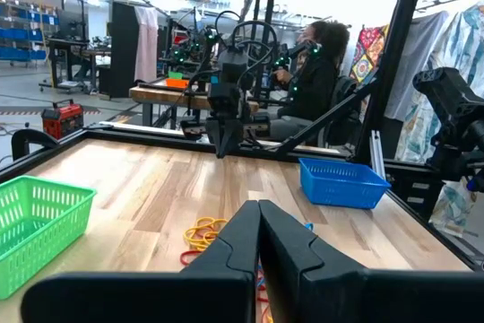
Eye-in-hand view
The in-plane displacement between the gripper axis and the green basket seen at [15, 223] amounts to 295 mm left and 146 mm down.
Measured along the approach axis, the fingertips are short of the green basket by 227 mm.
